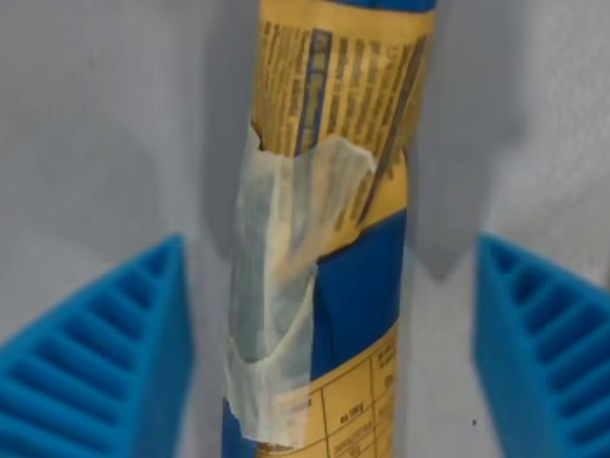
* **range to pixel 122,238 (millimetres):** 213
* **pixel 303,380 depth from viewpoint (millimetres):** 186
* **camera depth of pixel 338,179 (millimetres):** 174
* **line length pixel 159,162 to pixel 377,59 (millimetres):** 62
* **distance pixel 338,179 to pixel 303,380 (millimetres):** 38
